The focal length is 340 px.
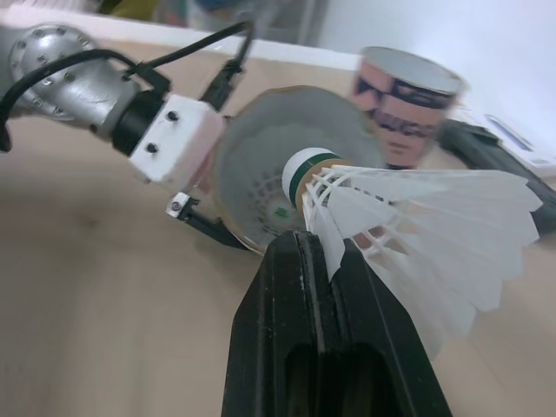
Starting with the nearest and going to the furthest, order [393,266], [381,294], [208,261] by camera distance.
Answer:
[381,294] < [393,266] < [208,261]

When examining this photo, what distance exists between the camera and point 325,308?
0.06 metres

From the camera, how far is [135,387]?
18.3 centimetres

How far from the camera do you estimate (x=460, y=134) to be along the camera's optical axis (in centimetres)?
47.5

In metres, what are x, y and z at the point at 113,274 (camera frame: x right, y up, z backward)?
(-0.111, -0.043, -0.229)

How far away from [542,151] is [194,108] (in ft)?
1.87

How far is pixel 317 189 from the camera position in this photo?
10.1 centimetres

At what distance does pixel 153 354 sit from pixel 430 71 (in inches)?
9.92

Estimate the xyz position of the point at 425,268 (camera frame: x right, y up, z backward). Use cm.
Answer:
(4.4, -1.7, -10.2)

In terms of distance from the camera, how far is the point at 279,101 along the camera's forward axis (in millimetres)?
164

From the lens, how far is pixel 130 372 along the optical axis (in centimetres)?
18.8

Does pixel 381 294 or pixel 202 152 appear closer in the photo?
pixel 381 294

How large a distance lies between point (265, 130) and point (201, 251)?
0.12m

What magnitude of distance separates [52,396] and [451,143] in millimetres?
514

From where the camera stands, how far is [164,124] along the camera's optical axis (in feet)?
0.62

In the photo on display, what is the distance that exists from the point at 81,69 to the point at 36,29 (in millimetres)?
37

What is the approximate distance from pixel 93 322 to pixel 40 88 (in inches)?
5.66

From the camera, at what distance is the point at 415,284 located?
103 millimetres

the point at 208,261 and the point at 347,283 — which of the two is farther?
the point at 208,261

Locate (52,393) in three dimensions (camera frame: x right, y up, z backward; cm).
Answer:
(-11.5, -9.3, -17.3)

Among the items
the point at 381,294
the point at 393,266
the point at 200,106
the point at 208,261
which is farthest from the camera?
the point at 208,261

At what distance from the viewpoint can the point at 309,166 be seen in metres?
0.11

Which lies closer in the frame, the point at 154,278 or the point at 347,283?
the point at 347,283
